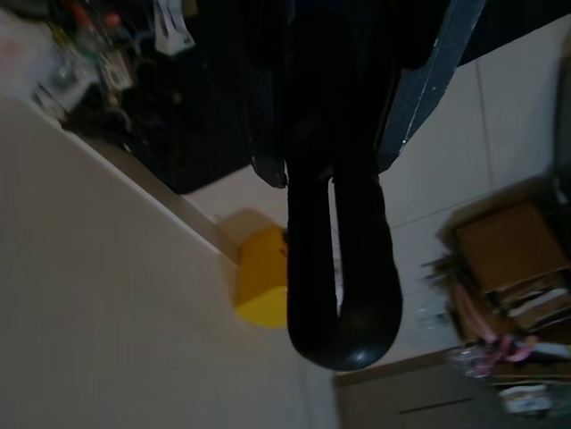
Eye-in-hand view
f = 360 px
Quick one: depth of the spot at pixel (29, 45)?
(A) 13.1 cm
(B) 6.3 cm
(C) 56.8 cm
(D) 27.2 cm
C
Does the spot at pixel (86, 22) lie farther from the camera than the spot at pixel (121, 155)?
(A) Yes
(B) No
B
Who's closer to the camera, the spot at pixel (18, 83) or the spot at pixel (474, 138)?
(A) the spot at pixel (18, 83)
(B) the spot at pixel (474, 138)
A
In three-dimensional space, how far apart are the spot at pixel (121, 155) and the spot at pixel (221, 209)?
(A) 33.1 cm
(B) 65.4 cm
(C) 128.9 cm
A
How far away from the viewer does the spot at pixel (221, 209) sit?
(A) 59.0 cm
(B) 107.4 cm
B
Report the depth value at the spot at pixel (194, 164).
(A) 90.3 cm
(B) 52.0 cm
A
